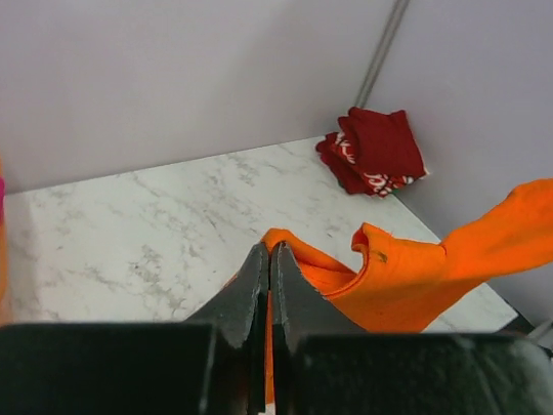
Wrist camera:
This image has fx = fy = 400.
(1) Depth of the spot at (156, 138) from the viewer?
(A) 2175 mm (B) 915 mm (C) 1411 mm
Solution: (B) 915 mm
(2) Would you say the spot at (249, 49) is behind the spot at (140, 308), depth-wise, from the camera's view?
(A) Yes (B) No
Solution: (A) Yes
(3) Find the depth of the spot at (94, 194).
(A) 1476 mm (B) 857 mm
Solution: (B) 857 mm
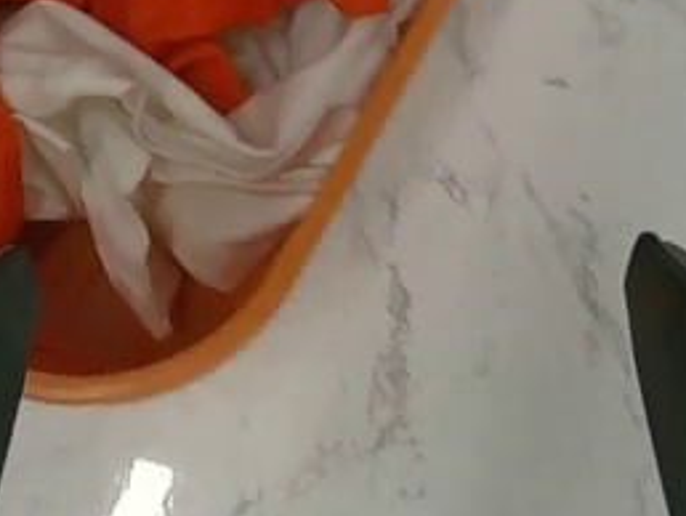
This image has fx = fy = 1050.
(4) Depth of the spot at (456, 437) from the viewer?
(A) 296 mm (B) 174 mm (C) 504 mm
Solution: (C) 504 mm
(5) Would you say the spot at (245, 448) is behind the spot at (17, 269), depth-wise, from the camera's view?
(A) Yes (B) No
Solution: (A) Yes
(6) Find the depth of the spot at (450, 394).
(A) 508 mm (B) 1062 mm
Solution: (A) 508 mm
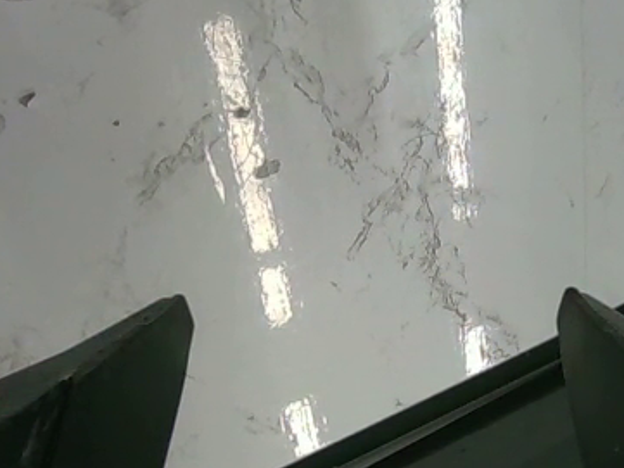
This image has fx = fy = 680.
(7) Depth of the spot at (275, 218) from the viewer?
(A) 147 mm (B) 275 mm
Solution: (B) 275 mm
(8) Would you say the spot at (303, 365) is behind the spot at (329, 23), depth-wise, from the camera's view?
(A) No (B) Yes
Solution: (B) Yes
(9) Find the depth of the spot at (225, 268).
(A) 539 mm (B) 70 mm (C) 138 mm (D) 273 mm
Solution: (D) 273 mm
